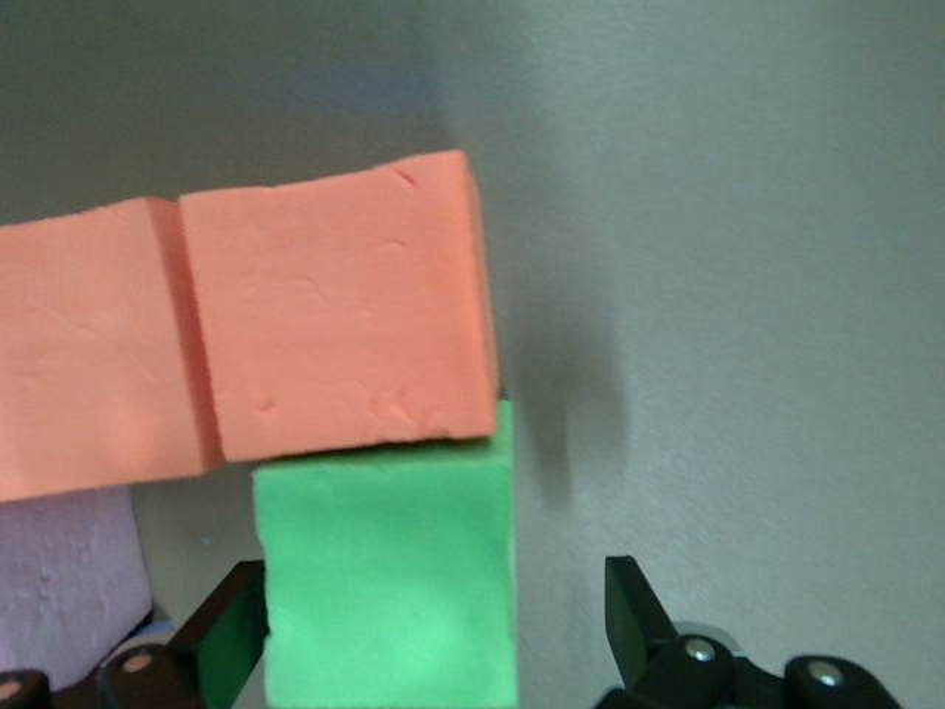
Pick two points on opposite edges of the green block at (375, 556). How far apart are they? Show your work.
Real span ≈ 5.4 cm
Edges: (266, 559), (512, 554)
Apparent span = √((512 − 266)² + (559 − 554)²) = 246 px
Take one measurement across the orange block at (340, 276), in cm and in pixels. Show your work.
Real span ≈ 5.6 cm
Edges: (324, 179), (368, 443)
Apparent span = √((368 − 324)² + (443 − 179)²) = 268 px
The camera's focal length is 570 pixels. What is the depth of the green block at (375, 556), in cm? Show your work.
Distance from the camera = focal length × real span / apparent span = 570 × 5.4 / 246 = 12.5 cm
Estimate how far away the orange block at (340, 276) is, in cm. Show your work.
Distance from the camera = focal length × real span / apparent span = 570 × 5.6 / 268 = 11.9 cm
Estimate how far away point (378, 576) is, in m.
0.124
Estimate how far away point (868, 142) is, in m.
0.168
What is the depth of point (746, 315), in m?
0.176
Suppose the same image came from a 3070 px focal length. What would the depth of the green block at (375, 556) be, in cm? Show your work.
Distance from the camera = focal length × real span / apparent span = 3070 × 5.4 / 246 = 67.4 cm
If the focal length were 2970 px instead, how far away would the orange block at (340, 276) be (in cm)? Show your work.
Distance from the camera = focal length × real span / apparent span = 2970 × 5.6 / 268 = 62.1 cm
